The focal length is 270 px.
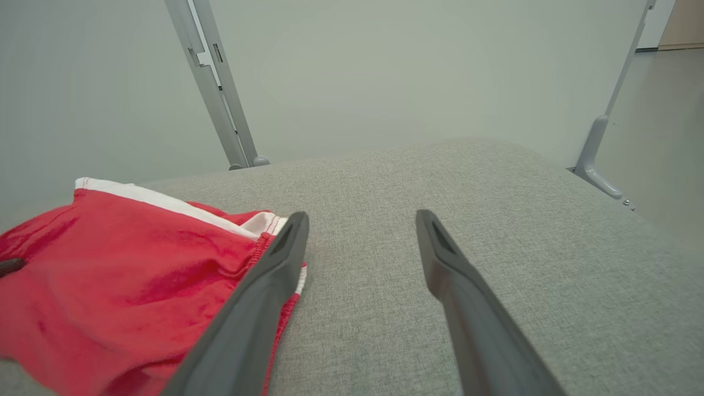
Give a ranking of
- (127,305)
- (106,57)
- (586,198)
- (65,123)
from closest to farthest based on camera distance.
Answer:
(127,305)
(586,198)
(106,57)
(65,123)

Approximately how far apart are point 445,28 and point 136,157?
771mm

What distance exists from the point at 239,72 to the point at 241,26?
0.293 feet

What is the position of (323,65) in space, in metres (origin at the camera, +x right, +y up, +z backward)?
(-0.062, 0.290, -0.589)

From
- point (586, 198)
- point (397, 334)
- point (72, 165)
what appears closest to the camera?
point (397, 334)

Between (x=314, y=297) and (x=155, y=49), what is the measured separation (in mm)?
621

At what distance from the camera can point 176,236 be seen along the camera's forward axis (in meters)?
0.226

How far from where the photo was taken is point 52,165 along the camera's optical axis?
2.051 feet

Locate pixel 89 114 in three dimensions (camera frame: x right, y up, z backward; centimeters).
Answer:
(-58.0, 18.6, -57.5)

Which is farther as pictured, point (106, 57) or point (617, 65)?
point (617, 65)

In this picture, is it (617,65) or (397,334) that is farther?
(617,65)

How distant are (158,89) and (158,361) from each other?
0.608 metres

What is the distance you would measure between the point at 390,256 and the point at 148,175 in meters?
0.715

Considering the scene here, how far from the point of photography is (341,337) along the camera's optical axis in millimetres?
162

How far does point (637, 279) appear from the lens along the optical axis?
177 millimetres

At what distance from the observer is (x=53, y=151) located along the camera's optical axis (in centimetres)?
60.7

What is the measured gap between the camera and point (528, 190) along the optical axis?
27.3cm

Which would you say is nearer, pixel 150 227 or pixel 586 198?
pixel 150 227

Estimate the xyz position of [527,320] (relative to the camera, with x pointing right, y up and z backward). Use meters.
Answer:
(0.105, -0.074, -0.161)

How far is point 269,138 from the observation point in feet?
2.198

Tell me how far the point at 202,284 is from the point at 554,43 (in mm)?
828

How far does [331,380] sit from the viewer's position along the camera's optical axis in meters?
0.144

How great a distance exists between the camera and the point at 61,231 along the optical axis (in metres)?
0.239
